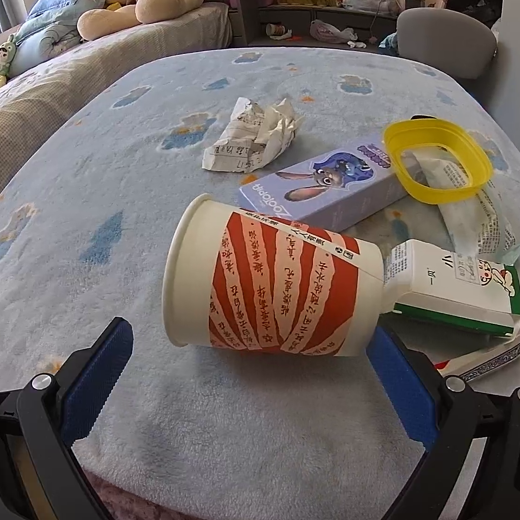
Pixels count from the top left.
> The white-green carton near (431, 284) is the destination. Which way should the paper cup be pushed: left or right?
Right.
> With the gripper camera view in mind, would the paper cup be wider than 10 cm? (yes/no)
No.
